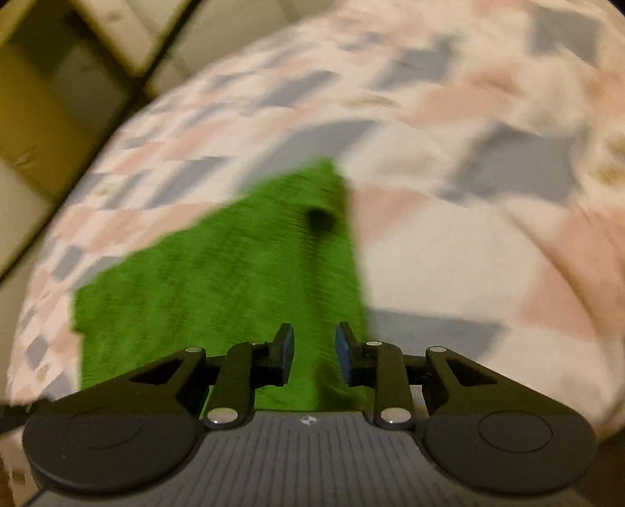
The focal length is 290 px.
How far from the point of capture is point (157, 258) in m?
0.296

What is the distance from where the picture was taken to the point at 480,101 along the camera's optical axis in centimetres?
25.8

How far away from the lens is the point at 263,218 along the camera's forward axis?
9.84 inches

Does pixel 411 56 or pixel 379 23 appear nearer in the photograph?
pixel 411 56

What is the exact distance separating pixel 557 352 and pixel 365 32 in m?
0.723

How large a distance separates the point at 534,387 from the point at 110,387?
0.673ft

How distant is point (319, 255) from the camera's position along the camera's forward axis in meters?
0.226

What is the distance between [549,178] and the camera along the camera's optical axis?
0.613 feet

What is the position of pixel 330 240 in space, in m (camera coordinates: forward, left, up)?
(0.227, -0.013, 0.021)

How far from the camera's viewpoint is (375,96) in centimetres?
34.3

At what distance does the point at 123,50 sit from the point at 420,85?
229.1 cm

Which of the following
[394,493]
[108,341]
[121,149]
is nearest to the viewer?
[394,493]

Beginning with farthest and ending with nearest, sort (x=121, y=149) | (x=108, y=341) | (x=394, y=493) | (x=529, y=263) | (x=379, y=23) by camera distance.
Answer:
1. (x=121, y=149)
2. (x=379, y=23)
3. (x=108, y=341)
4. (x=529, y=263)
5. (x=394, y=493)

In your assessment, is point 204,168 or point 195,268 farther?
point 204,168

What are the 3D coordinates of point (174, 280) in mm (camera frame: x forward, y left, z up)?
(273, 141, -14)

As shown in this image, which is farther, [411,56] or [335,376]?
[411,56]

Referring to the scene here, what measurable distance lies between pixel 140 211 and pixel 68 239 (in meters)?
0.420

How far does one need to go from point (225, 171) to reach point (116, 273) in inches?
8.47

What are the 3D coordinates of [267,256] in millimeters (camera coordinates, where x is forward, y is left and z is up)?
(243, 38, 9)

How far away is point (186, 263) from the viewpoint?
0.275 m

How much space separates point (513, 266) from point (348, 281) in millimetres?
120

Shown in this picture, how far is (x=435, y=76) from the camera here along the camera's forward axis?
324 mm

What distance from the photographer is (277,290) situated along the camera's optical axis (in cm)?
22.5
